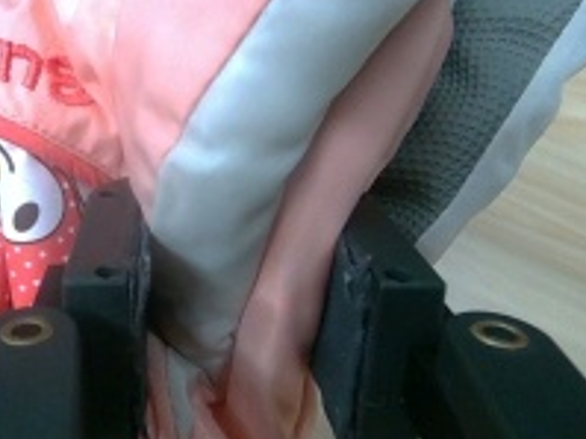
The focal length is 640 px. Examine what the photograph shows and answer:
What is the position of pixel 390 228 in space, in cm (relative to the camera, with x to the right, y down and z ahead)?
(1.3, 0.1, 9.1)

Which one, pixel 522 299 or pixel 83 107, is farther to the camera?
pixel 522 299

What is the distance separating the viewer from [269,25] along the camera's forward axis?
0.07m

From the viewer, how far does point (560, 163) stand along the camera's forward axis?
0.33m

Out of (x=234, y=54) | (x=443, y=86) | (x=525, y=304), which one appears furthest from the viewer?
(x=525, y=304)

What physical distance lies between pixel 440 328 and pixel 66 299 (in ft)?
0.14

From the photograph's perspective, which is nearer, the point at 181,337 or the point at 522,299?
the point at 181,337

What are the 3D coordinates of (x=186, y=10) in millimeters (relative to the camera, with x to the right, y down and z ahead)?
(-12, -24, 72)

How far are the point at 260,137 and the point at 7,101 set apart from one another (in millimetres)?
41

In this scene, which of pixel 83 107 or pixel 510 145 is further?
pixel 510 145

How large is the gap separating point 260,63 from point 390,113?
0.02 metres

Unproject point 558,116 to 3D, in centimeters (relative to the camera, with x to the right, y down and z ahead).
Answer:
(12.7, -5.1, 34.4)

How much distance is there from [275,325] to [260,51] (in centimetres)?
3.7

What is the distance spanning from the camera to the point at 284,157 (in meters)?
0.08

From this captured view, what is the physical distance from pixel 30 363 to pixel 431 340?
0.05 meters

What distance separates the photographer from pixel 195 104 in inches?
2.85

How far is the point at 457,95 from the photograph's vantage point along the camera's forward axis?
0.10 m

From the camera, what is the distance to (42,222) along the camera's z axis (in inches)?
3.40

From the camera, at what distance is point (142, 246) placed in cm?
8.0

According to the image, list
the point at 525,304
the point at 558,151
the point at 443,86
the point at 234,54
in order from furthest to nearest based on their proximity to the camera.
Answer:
the point at 558,151
the point at 525,304
the point at 443,86
the point at 234,54

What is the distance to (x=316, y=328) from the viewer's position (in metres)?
0.09

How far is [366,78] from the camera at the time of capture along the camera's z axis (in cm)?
8.3
